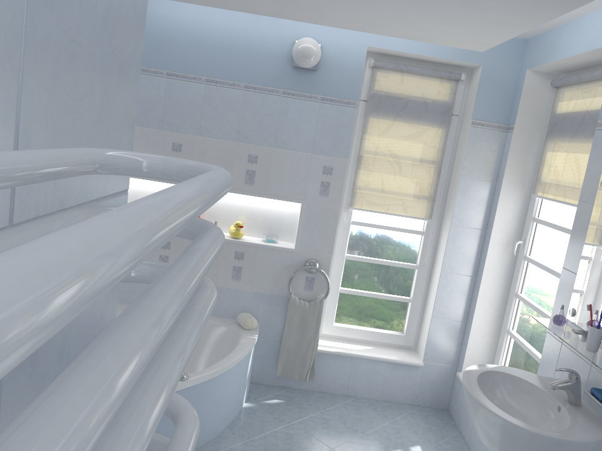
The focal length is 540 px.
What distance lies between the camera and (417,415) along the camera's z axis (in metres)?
3.72

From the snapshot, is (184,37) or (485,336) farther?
(485,336)

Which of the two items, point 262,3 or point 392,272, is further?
point 392,272

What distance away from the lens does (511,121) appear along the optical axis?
3.52m

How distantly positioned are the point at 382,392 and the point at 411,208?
1340 mm

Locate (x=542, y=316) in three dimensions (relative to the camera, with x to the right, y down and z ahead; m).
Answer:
(1.42, 0.53, 3.14)

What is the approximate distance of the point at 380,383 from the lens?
3835mm

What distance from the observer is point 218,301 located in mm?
3726

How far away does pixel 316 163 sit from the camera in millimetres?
3579

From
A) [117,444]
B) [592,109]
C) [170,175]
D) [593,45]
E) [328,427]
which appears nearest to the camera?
[117,444]

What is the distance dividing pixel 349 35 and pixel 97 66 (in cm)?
322

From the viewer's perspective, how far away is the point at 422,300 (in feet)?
12.9

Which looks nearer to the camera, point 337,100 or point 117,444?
point 117,444

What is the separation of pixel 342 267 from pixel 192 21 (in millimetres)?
1946

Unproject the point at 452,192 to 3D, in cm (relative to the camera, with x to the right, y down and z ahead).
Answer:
(105, -23, 372)

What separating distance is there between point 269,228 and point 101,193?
131 inches

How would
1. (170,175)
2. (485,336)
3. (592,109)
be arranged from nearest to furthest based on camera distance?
(170,175)
(592,109)
(485,336)

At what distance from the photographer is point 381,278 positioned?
12.9ft

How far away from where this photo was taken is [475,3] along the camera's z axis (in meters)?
2.19

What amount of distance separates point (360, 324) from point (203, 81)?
2.05 m

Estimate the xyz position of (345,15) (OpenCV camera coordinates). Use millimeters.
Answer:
(228, -1070, 2734)

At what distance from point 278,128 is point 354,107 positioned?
1.70 ft

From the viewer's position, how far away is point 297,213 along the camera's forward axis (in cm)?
382
